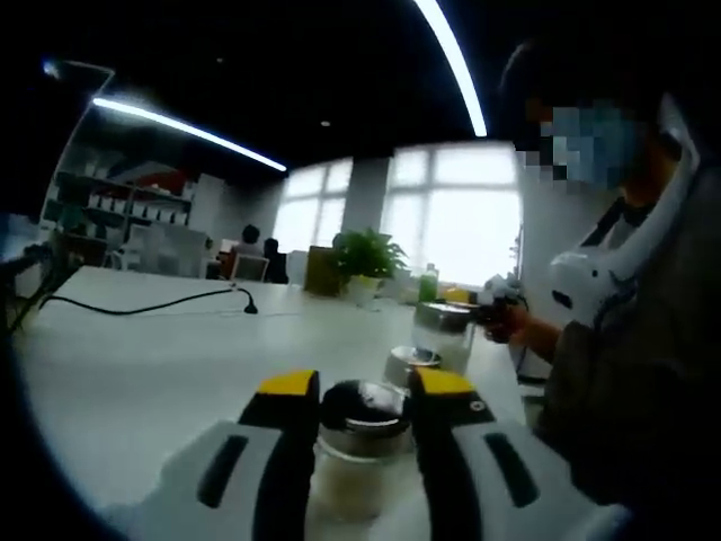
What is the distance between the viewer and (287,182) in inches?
166.31

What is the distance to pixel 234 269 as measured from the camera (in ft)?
7.782

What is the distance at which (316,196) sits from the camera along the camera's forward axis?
12.353 ft

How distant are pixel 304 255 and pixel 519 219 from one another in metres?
2.245

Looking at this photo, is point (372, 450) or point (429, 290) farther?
point (429, 290)

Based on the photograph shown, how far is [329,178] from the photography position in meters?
3.661

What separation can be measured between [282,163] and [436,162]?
8.952ft

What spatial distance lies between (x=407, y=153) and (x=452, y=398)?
3.358 meters

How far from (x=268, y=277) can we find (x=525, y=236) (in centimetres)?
308.1

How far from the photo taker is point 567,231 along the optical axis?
5.939 feet

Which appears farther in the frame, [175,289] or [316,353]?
[175,289]

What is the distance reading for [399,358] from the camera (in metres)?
0.169

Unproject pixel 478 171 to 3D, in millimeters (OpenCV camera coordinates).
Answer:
(1345, -1150, 2443)

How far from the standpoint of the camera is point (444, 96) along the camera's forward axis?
210.2cm

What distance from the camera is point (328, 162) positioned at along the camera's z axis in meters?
3.729

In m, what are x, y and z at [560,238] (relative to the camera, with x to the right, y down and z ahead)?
(2.057, -0.308, 1.856)

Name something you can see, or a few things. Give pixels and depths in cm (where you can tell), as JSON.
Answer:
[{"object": "taller container", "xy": [442, 334], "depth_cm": 23.3}, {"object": "cable", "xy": [133, 312]}, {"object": "potted plant", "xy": [363, 262], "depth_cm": 113.3}, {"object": "table", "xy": [135, 372]}, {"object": "seasoning bottle", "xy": [361, 445], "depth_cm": 7.8}]

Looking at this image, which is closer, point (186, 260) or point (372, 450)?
point (372, 450)
